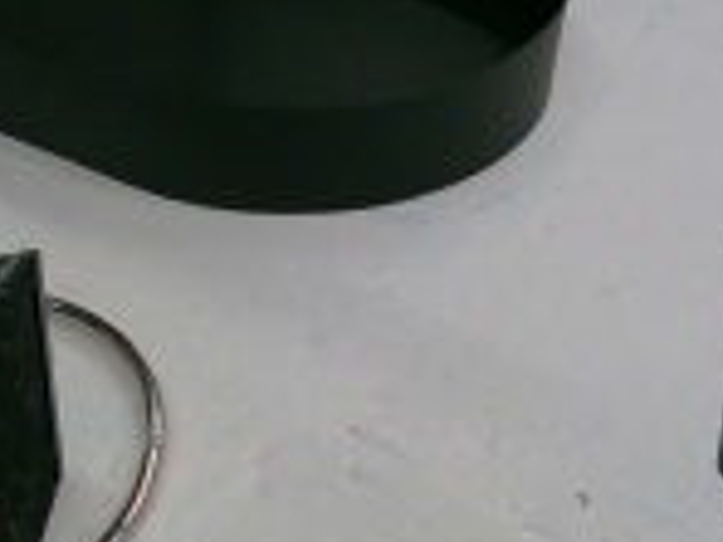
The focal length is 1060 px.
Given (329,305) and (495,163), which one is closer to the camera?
(329,305)

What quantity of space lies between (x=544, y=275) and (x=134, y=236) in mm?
97

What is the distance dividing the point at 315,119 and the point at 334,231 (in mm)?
28

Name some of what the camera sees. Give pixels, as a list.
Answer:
- metal ring (114, 456)

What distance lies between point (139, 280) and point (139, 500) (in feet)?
0.213

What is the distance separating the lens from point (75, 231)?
0.254 m

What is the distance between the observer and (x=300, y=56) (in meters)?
0.322

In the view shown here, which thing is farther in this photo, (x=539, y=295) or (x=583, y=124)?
(x=583, y=124)

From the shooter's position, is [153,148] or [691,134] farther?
[691,134]

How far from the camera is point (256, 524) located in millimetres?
189

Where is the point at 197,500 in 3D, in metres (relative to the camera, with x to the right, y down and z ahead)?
(-0.030, 0.043, 0.193)

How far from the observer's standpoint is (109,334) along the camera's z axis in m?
0.225

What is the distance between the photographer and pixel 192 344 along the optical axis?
8.89 inches

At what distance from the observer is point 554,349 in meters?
0.229

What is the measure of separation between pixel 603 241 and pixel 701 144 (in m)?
0.056

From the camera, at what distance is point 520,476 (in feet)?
0.657

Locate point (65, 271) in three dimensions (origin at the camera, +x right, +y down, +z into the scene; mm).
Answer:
(-69, 0, 243)

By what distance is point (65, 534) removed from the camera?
0.186 metres
